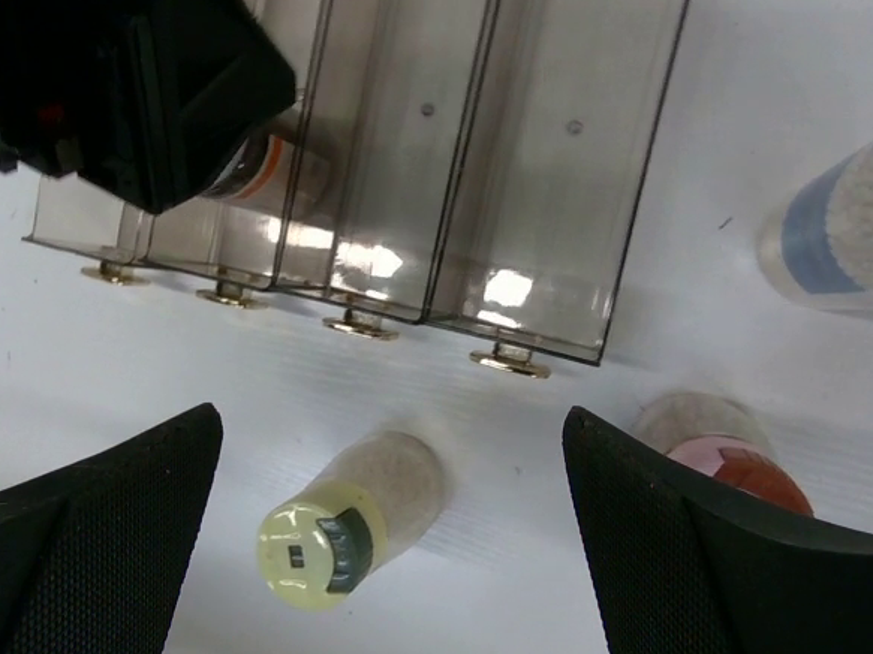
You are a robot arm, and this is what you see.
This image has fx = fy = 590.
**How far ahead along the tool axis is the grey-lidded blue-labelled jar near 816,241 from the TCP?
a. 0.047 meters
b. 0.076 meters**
b.

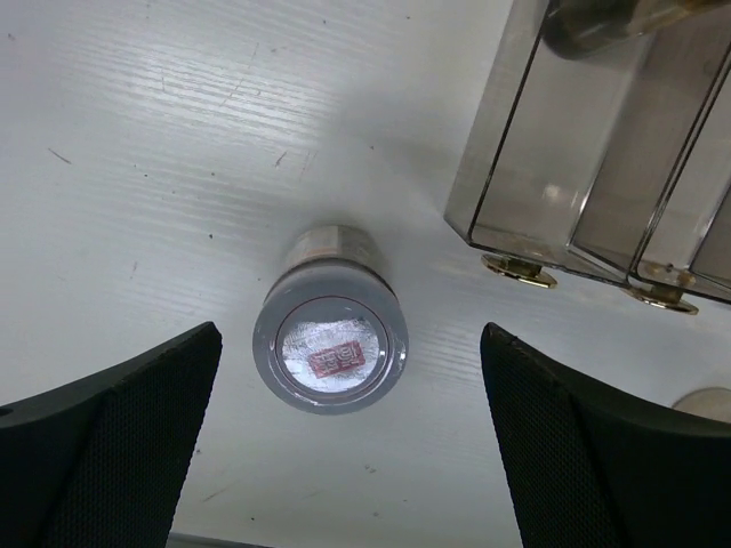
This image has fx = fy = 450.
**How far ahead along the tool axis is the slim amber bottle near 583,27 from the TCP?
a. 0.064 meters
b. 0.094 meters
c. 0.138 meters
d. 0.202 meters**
c.

